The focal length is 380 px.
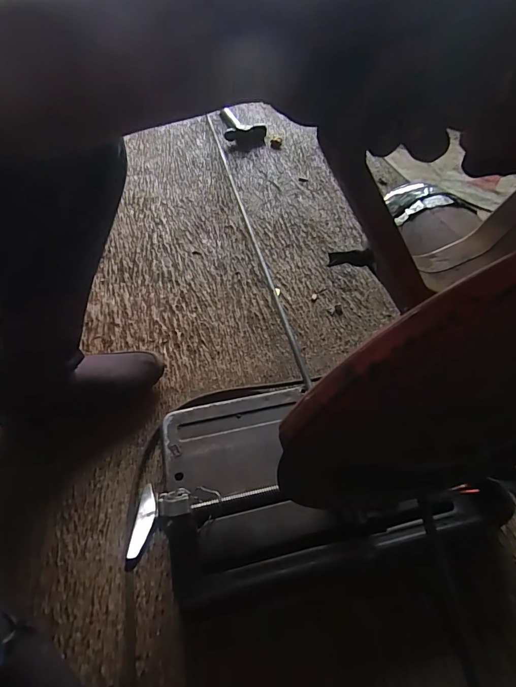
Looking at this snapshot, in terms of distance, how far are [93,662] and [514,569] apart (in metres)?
0.55

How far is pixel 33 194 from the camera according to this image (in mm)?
354

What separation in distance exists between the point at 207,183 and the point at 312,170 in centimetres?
33.1

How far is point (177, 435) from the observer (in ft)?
1.84

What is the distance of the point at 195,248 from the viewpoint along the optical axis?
93.5cm

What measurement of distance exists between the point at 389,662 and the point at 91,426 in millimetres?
543

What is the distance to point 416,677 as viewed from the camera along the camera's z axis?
0.45 m

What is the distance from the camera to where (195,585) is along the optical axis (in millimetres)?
444

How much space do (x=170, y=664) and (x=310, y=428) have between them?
0.44m

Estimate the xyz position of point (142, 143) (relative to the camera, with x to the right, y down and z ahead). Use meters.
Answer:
(-0.379, -0.656, 1.244)

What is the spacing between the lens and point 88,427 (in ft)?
2.14

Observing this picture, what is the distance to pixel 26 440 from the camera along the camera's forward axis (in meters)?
0.62

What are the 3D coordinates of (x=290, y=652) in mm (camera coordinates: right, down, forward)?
(39, 368, 451)

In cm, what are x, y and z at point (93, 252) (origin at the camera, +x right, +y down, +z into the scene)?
(-18.5, -10.2, 42.5)

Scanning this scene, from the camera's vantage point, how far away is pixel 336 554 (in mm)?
464

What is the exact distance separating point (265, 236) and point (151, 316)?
0.37 meters

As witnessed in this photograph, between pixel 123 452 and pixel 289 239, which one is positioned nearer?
pixel 123 452

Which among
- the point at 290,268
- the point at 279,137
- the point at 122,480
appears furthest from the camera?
the point at 279,137

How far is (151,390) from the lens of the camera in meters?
0.67

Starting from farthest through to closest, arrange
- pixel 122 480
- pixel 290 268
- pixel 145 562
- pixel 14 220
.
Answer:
1. pixel 290 268
2. pixel 122 480
3. pixel 145 562
4. pixel 14 220

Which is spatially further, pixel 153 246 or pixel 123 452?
pixel 153 246

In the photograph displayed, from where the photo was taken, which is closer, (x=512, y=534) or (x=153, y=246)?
(x=512, y=534)

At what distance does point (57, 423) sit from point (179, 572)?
1.090 feet
